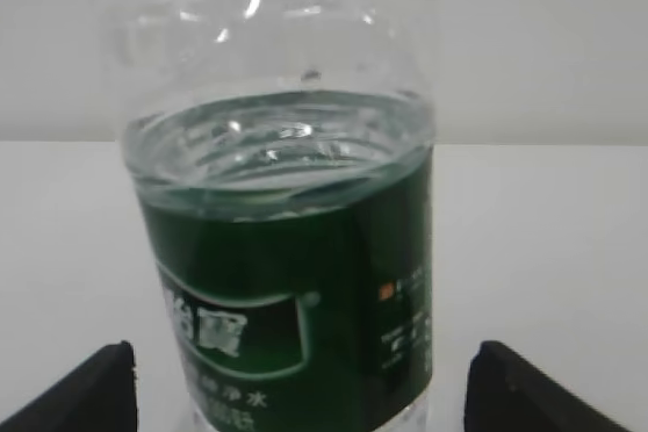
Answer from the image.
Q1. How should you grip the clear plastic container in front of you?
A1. Gently, without squeezing too hard

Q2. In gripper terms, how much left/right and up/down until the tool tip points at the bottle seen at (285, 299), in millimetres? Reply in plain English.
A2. The end effector points straight at the bottle seen at (285, 299) after shifting 2 millimeters left and 23 millimeters up.

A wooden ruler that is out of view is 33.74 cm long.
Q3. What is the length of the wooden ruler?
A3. 33.74 cm

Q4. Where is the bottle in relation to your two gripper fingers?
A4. Between them

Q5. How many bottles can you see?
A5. I can see one bottle.

